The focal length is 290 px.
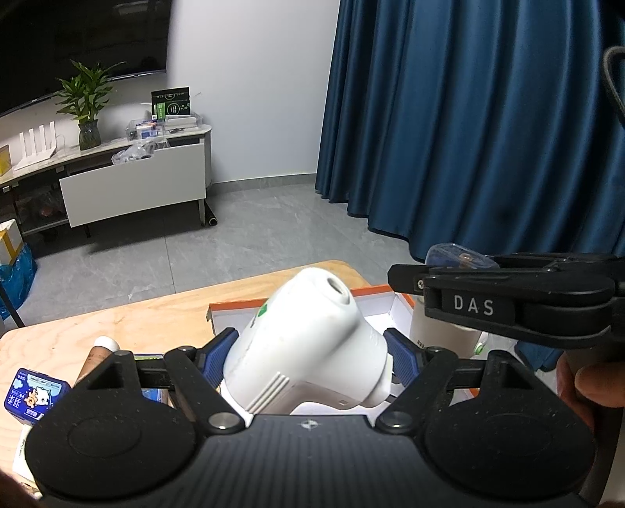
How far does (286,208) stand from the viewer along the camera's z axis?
1568 millimetres

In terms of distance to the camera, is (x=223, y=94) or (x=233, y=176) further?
(x=233, y=176)

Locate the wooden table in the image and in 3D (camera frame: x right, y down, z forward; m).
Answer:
[156,313], at (-0.198, 0.057, 0.334)

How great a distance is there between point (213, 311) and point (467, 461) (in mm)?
287

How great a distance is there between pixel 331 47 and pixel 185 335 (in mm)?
1719

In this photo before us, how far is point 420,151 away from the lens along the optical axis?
113.6cm

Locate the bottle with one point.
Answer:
(449, 256)

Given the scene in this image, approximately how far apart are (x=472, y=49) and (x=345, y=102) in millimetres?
766

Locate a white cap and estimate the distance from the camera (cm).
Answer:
(107, 342), 24.8 cm

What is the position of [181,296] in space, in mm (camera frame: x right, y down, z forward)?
(-176, 38, 364)

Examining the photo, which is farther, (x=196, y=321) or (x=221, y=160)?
(x=221, y=160)

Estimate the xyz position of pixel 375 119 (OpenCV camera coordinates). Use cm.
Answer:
(30.4, -71.9, 125.9)

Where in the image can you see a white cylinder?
(441,338)

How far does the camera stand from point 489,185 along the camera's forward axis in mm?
846

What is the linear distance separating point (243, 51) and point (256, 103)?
317mm

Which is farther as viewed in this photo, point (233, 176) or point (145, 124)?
point (233, 176)

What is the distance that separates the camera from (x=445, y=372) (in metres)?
0.081

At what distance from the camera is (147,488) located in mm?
36

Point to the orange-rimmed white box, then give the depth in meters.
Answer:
[381, 303], 0.357 meters

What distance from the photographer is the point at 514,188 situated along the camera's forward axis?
0.799 metres

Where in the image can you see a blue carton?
(33, 395)

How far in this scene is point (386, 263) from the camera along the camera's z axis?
121.1 cm

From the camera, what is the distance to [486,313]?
0.102 meters
